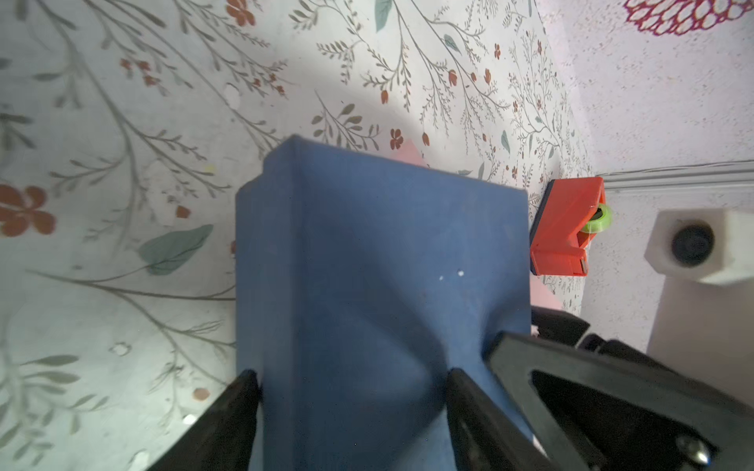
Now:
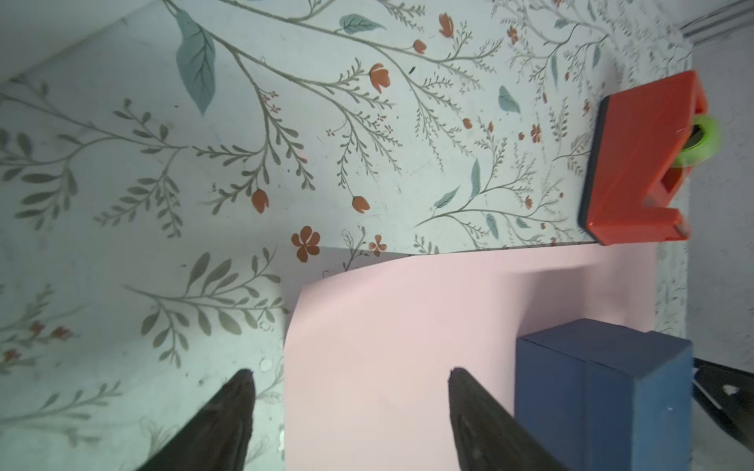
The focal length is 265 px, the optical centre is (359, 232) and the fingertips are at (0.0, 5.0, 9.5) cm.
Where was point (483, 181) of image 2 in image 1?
[483, 178]
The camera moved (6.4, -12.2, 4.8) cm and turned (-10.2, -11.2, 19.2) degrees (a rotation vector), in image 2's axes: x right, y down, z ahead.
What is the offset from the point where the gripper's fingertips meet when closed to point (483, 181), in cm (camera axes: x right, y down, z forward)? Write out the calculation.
In image 1: (483, 178)
Lens distortion: small
Corrected for the turn = (483, 178) rotated by (10.2, 11.2, -19.2) degrees = (525, 61)
Parallax in y = 61 - 181 = -120 px
Pixels from centre = 61 - 232 = -171 px
Depth = (focal length * move down - pixels from centre * move ahead) / parallax = (265 * (-12.2) - (-171) * 4.8) / (-120) = (-3233 - (-820.8)) / (-120) = -2412.2 / (-120) = 20.1 cm
Right of the camera: about 9.5 cm
Down from the camera: about -3.7 cm
Offset = (right, down, depth) - fingertips = (9.5, -3.7, 20.1) - (0.0, 5.0, 9.5) = (9.5, -8.7, 10.6) cm
Between the fingers? no
